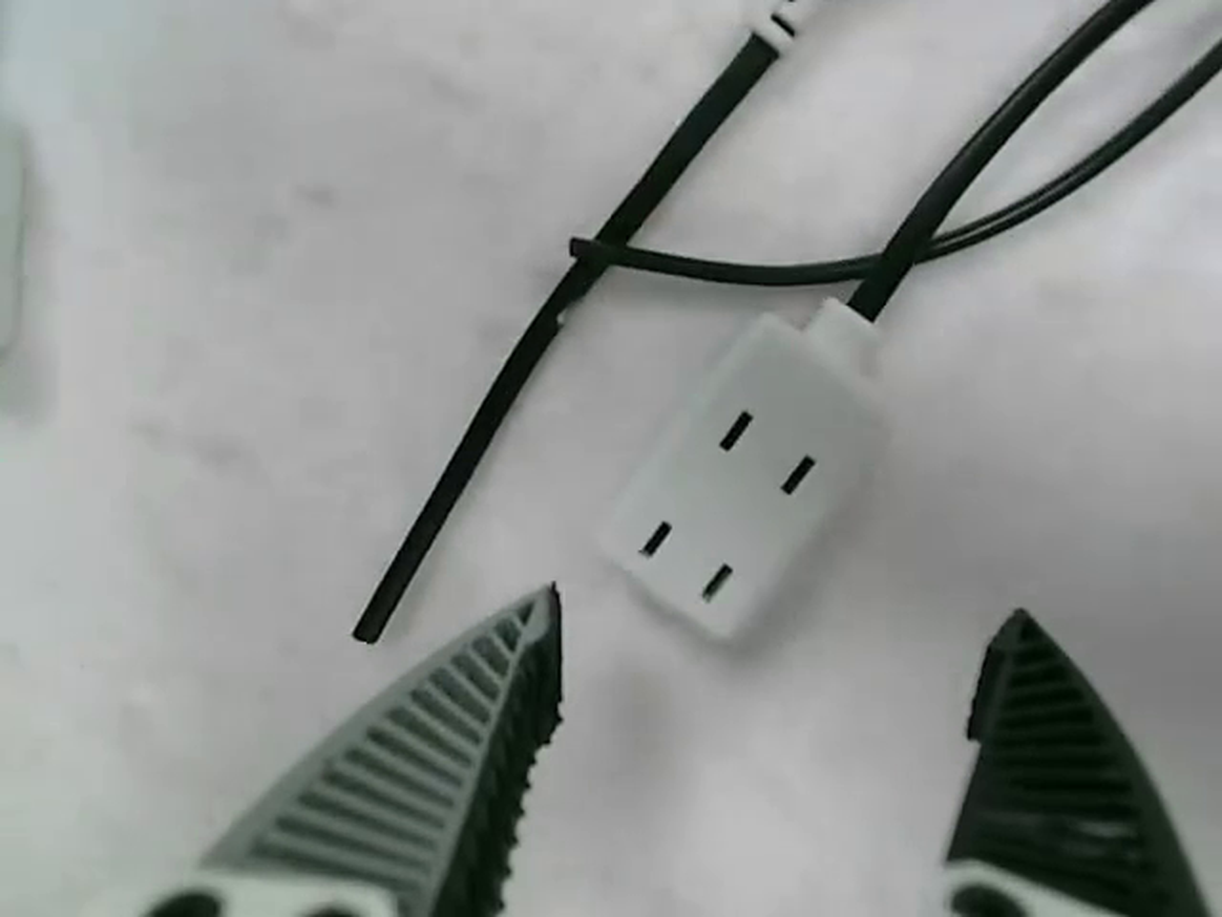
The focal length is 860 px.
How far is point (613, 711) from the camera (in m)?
0.176
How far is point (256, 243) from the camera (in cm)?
16.8
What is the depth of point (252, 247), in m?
0.168
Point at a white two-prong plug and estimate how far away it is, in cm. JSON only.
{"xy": [778, 438], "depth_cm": 15.8}
